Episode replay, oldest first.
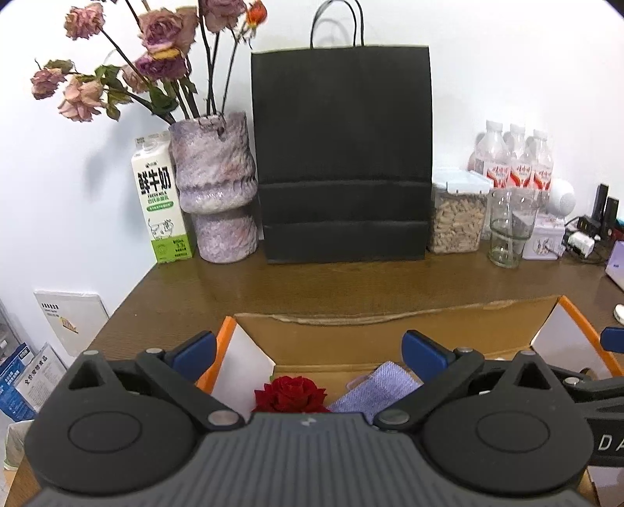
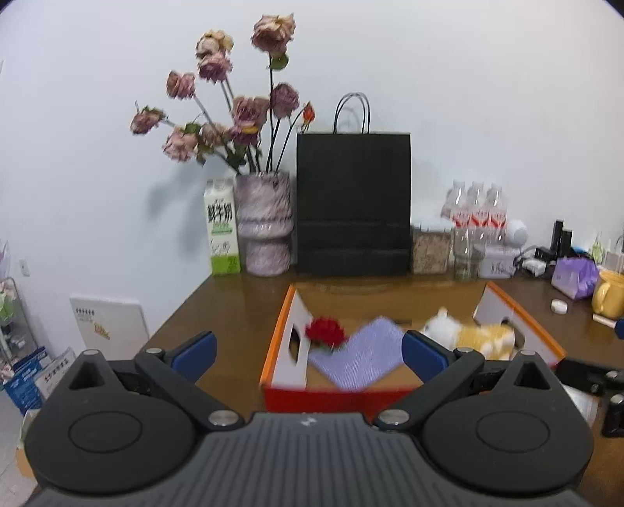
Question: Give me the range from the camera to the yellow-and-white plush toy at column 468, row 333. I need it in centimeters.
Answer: approx. 31.9 centimetres

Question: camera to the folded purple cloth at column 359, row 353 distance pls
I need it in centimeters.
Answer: approx. 38.5 centimetres

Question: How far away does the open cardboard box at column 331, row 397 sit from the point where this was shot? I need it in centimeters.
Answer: approx. 23.2 centimetres

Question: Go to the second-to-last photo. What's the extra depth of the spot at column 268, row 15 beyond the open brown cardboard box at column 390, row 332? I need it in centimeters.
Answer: approx. 13.0 centimetres

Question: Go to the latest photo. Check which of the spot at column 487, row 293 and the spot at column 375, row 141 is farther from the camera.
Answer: the spot at column 375, row 141

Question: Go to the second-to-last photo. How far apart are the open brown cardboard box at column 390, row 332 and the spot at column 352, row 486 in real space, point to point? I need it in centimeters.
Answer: approx. 21.6 centimetres

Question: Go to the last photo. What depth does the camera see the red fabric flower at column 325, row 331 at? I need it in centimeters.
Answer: approx. 40.4 centimetres

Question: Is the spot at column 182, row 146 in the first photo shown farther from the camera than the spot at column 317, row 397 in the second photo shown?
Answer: yes

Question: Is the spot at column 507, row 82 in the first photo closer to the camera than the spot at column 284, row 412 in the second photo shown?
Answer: no

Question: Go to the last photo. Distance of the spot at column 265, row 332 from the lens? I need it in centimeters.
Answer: approx. 46.2 centimetres

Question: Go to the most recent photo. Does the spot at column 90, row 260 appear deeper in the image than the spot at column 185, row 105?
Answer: yes

